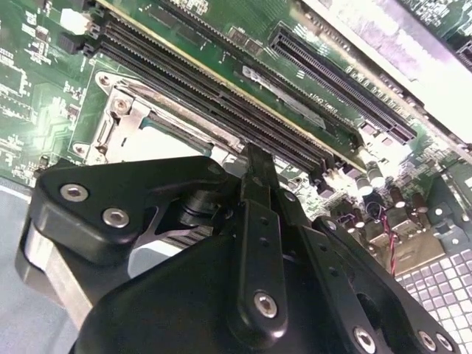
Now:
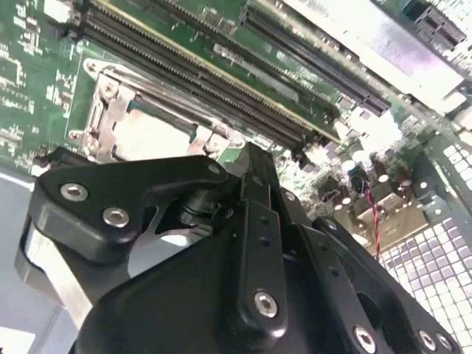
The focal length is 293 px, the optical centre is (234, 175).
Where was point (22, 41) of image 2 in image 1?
[29, 50]
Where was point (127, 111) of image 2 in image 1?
[140, 128]
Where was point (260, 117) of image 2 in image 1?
[280, 139]
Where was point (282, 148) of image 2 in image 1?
[298, 170]
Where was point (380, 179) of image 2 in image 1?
[397, 205]
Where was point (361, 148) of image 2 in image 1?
[381, 174]
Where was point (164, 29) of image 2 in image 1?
[190, 48]
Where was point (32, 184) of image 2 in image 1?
[29, 195]
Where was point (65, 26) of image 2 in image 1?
[81, 39]
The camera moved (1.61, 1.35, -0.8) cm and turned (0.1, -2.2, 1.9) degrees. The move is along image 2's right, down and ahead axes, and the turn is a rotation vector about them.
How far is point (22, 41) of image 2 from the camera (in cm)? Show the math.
Match in image 1: (29, 50)
Lens distortion: small
Corrected for the turn = (29, 50) rotated by (-0.1, 2.2, -1.9) degrees = (42, 60)
Parallax in x = 42 − 22 = 20 px
Pixels from centre = 42 − 234 = -192 px
Depth = (focal length × move right − pixels from centre × move ahead) / parallax = (293 × 1.61 − (-192) × (-0.8)) / 20 = (471.73 − 153.6) / 20 = 318.13 / 20 = 15.9 cm
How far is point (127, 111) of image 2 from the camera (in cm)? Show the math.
Match in image 1: (140, 128)
Lens distortion: small
Corrected for the turn = (140, 128) rotated by (-0.1, 2.2, -1.9) degrees = (151, 132)
Parallax in x = 151 − 127 = 24 px
Pixels from centre = 151 − 234 = -83 px
Depth = (focal length × move right − pixels from centre × move ahead) / parallax = (293 × 1.61 − (-83) × (-0.8)) / 24 = (471.73 − 66.4) / 24 = 405.33 / 24 = 16.9 cm
